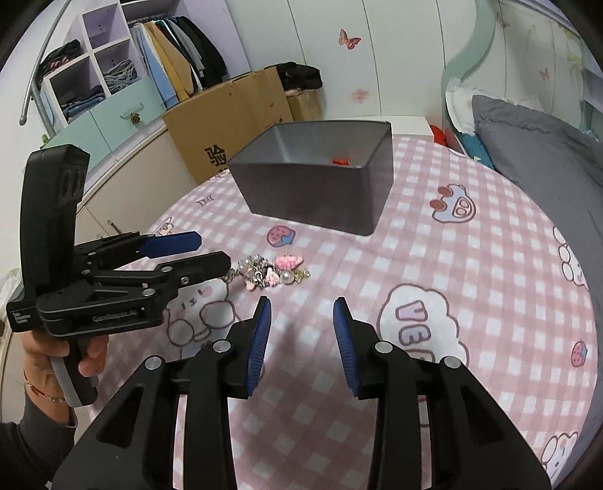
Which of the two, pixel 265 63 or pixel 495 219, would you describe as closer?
pixel 495 219

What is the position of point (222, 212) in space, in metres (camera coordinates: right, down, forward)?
(-0.095, -0.041, 0.273)

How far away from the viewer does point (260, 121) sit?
744mm

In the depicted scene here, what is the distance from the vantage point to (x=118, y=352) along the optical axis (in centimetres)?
16.8

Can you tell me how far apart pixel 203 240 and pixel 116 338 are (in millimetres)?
156

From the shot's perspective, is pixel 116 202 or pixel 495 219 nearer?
pixel 495 219

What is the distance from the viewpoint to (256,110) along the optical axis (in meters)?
0.709

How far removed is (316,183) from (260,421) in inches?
6.78

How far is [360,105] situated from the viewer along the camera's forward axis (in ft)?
3.754

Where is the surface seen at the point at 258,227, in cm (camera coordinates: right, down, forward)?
(-4.3, -1.9, 23.5)

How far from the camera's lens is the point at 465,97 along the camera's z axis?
76.4cm

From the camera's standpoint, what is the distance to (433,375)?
6.4 cm

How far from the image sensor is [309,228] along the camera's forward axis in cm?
21.5

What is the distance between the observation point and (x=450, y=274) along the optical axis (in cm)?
14.6

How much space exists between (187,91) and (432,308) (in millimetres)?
1256

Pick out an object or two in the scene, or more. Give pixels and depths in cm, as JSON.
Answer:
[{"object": "jewelry", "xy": [271, 271], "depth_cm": 19.0}]

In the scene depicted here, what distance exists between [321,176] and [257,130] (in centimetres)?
69.5

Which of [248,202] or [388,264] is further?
[248,202]
